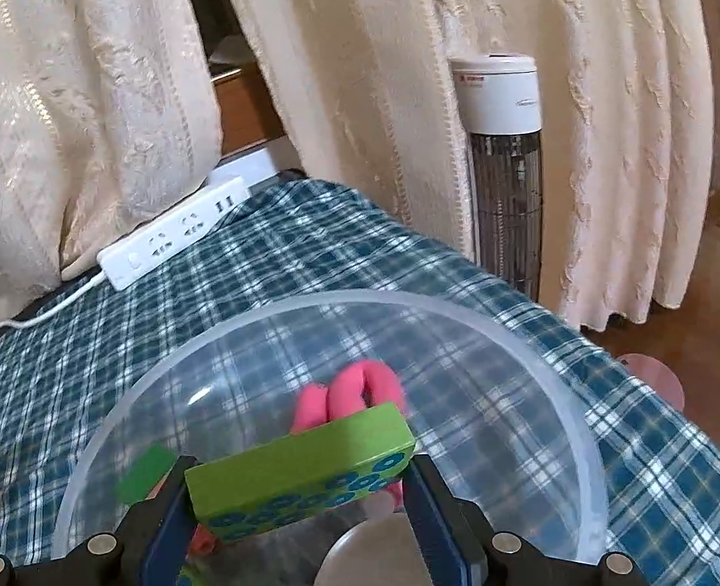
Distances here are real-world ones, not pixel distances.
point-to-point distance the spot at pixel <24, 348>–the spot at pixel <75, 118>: 27 cm
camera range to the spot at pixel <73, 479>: 15 cm
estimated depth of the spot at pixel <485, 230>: 57 cm
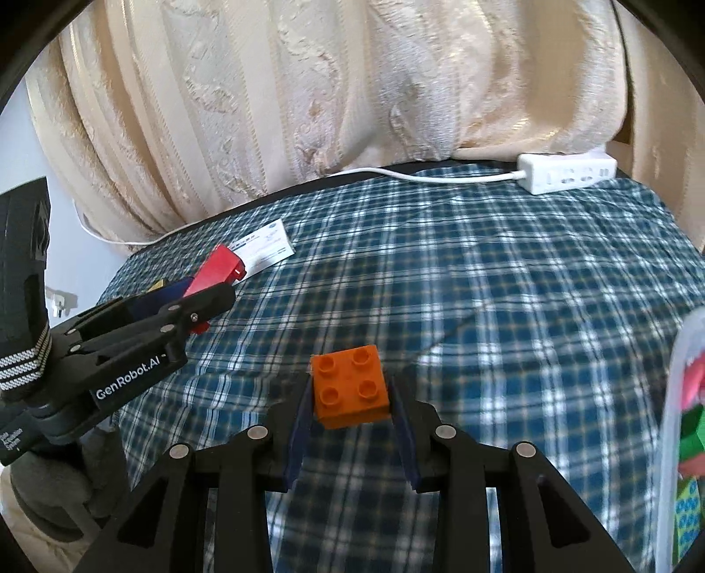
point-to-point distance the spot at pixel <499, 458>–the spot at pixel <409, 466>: 3 cm
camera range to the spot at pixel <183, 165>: 38 cm
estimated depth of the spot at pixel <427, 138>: 29 cm
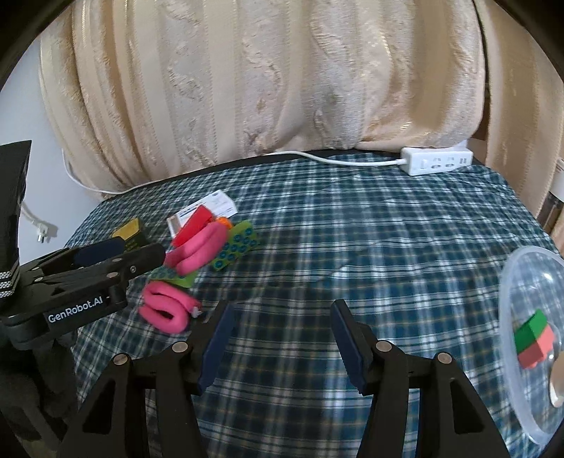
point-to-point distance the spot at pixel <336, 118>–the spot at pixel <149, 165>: 49 cm
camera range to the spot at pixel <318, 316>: 18 cm
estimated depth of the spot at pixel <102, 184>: 50 cm
